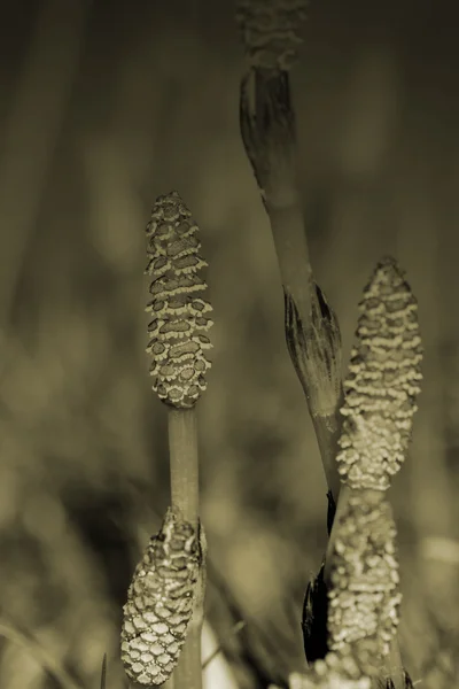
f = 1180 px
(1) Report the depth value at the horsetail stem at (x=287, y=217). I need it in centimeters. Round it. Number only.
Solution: 15
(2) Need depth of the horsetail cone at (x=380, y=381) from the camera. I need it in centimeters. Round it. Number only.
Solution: 14
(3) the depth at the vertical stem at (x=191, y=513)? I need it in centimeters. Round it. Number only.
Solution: 15
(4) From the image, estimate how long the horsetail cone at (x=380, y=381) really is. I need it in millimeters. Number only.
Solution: 27
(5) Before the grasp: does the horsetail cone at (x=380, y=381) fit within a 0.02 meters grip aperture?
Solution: Yes
